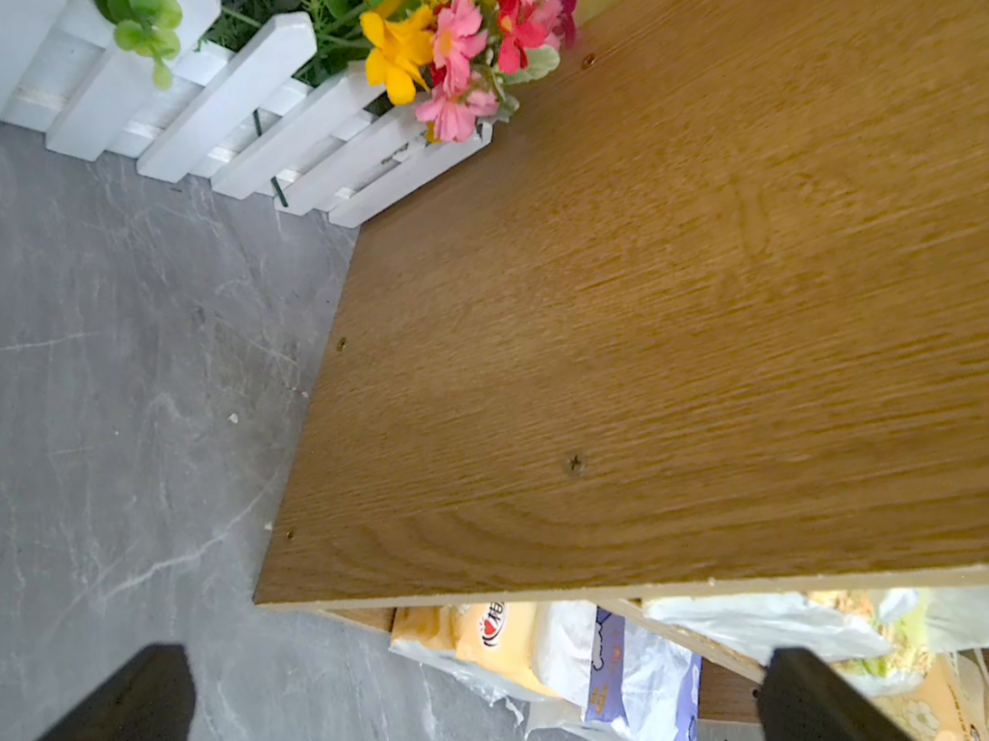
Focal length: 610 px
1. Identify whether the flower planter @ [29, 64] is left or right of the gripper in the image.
Left, I think.
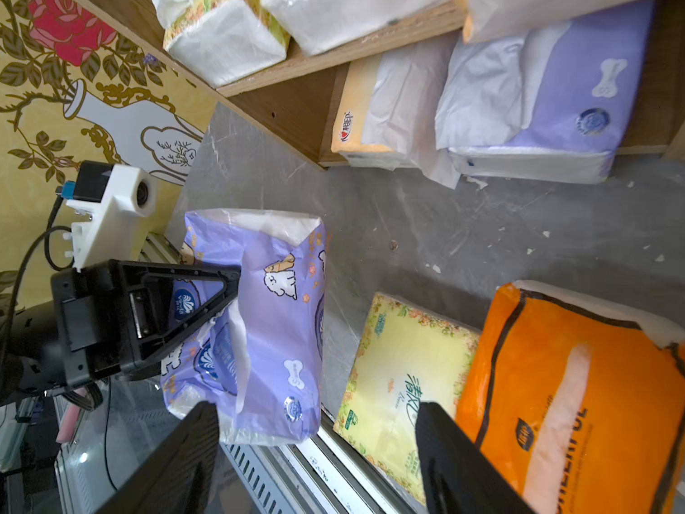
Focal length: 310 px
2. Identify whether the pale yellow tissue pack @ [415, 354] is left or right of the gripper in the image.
Right, I think.
